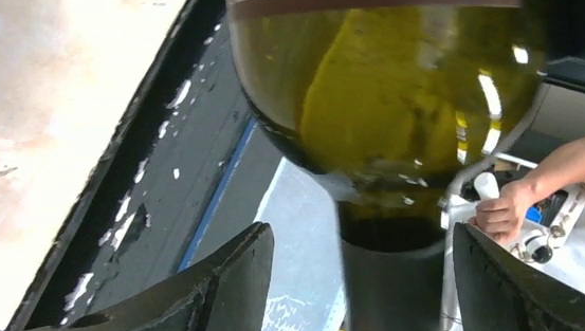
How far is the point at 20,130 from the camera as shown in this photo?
0.159m

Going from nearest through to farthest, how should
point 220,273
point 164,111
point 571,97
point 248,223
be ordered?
1. point 220,273
2. point 164,111
3. point 248,223
4. point 571,97

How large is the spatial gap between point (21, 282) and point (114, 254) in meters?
0.040

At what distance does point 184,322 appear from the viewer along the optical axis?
79 millimetres

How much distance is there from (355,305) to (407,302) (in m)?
0.013

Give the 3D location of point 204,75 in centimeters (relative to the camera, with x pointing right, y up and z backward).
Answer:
(-4.1, 4.3, -22.7)

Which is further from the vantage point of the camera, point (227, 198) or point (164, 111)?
point (227, 198)

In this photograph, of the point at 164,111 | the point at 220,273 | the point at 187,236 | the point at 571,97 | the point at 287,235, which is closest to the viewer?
the point at 220,273

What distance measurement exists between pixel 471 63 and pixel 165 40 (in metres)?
0.151

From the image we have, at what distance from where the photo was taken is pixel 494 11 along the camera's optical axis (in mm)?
75

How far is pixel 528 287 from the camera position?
85 mm

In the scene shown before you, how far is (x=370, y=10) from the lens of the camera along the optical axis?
7.5 centimetres

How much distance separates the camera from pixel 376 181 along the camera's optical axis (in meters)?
0.090

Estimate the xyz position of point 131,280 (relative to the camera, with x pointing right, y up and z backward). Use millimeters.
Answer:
(-76, -55, -230)

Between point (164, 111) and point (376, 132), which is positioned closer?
point (376, 132)

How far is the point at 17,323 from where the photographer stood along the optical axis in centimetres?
18.4

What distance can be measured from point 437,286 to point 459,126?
0.044 meters

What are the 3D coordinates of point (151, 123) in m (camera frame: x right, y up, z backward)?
(-0.060, 0.018, -0.209)

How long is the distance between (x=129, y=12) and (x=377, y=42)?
131 mm

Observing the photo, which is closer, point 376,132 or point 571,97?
point 376,132

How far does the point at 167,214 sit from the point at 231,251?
0.413 feet

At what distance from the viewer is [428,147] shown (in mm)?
83

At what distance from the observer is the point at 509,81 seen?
0.081 m
